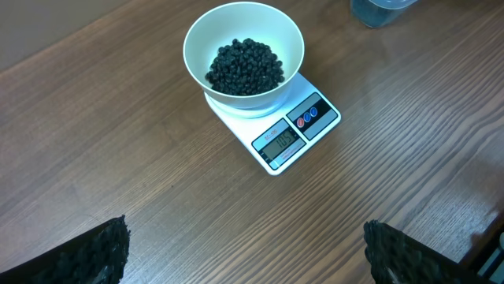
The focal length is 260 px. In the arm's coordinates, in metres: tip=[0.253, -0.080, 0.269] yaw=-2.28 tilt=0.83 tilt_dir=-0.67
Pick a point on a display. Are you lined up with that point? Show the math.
Display: pixel (284, 139)
Where the gripper would land if lowered straight down: (260, 239)
Error right in the image ≈ 0.038 m
Error up in the image ≈ 0.143 m
Image right, in the arm's axes = (cos(yaw), sin(yaw)) = (cos(-2.28), sin(-2.28)) = (-0.651, -0.759)
Image up, in the arm's axes = (-sin(yaw), cos(yaw)) = (0.759, -0.651)
Move = error right * image right + error up * image up = 0.038 * (-0.651, -0.759) + 0.143 * (0.759, -0.651) = (0.084, -0.122) m
Target = tip + move = (0.253, -0.080) + (0.084, -0.122) = (0.337, -0.202) m
Length of the move = sqrt(0.084^2 + (-0.122)^2) = 0.148 m
Lined up (within 0.02 m)? 0.148 >= 0.02, so no
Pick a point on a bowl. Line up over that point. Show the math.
Bowl: pixel (240, 20)
Where the gripper would land if lowered straight down: (260, 239)
Error right in the image ≈ -0.028 m
Error up in the image ≈ 0.320 m
Image right, in the arm's axes = (cos(yaw), sin(yaw)) = (cos(-2.28), sin(-2.28)) = (-0.651, -0.759)
Image up, in the arm's axes = (-sin(yaw), cos(yaw)) = (0.759, -0.651)
Move = error right * image right + error up * image up = -0.028 * (-0.651, -0.759) + 0.320 * (0.759, -0.651) = (0.261, -0.187) m
Target = tip + move = (0.253, -0.080) + (0.261, -0.187) = (0.514, -0.267) m
Length of the move = sqrt(0.261^2 + (-0.187)^2) = 0.321 m
Lined up to begin with (within 0.02 m)? 0.321 >= 0.02, so no
